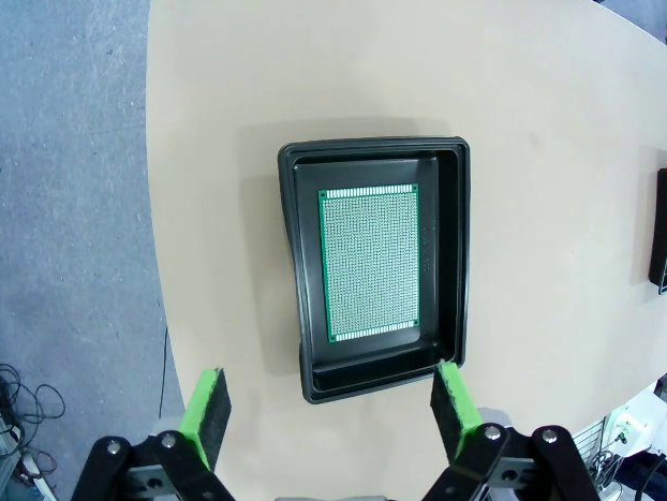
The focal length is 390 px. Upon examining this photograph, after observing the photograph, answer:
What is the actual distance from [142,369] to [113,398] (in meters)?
0.178

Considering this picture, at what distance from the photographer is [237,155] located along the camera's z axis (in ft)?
0.838

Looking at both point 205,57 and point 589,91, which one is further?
point 589,91

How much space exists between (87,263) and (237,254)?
1026mm

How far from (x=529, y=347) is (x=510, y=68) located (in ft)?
0.935

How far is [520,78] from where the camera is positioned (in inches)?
12.03

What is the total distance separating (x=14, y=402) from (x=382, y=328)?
1.513 metres

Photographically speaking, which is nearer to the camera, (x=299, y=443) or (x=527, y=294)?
(x=299, y=443)

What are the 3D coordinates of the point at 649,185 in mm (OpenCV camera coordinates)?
(430, -91, 396)

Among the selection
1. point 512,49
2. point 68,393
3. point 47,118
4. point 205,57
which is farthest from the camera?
point 68,393

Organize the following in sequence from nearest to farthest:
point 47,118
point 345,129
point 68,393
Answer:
1. point 345,129
2. point 47,118
3. point 68,393

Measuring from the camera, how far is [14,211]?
0.919 meters

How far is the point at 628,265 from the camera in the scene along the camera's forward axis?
409mm

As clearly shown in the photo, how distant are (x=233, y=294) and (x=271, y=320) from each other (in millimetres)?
36

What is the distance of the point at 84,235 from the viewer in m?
1.008

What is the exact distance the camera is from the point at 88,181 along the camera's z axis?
98.2 cm

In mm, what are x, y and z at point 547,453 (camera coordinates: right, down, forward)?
(58, 54, 83)

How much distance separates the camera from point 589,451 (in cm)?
73.6

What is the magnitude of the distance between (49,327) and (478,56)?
1.361m

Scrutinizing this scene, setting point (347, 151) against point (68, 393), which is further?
point (68, 393)

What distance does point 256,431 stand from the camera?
303 mm

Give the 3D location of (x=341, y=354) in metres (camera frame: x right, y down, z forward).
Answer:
(0.007, 0.084, 0.307)

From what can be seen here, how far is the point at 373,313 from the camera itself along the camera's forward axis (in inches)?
12.06
